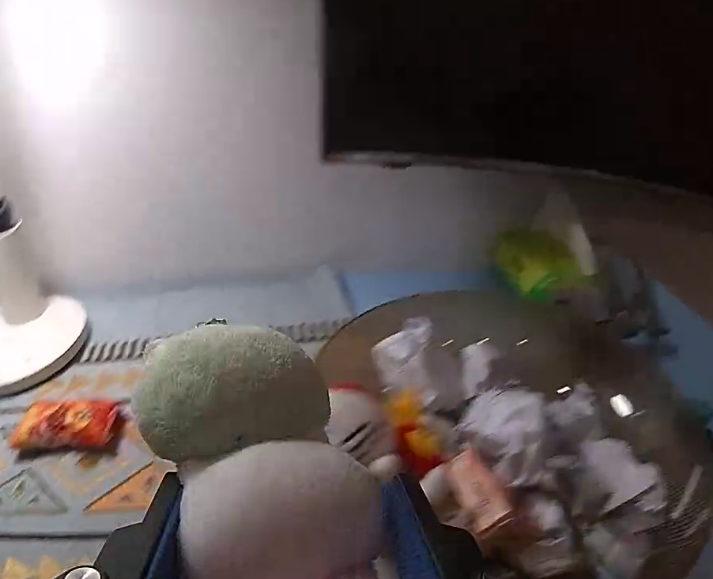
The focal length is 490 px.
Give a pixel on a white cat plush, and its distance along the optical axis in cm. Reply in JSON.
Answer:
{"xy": [360, 425], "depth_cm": 22.5}

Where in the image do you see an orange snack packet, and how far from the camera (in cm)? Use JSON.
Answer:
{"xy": [67, 422], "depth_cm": 28.8}

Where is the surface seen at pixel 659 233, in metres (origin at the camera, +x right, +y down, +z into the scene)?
(0.440, -0.096, 0.606)

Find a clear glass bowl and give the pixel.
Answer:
(668, 559)

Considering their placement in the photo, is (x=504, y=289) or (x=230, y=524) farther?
(x=504, y=289)

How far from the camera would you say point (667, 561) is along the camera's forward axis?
178 millimetres

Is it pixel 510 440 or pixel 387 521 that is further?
pixel 510 440

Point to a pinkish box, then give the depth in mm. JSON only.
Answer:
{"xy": [478, 496], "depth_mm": 227}

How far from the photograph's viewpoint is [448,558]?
3.20 inches

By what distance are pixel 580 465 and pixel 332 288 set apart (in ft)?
1.021

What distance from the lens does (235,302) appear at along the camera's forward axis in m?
0.482

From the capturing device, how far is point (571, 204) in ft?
1.609

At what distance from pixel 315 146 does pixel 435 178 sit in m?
0.135

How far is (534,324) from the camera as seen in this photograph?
1.195 ft

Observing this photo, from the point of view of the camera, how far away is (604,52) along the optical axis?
0.374 metres

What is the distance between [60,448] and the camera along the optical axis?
11.55 inches

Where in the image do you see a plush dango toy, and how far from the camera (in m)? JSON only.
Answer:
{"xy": [281, 512], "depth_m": 0.091}

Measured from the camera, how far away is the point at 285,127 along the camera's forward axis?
1.512ft

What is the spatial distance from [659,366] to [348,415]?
35.4 centimetres

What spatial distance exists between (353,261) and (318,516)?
455 mm

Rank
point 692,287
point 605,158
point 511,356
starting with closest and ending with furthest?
1. point 511,356
2. point 605,158
3. point 692,287

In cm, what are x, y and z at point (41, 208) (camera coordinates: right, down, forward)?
(-32.1, -9.7, 42.8)
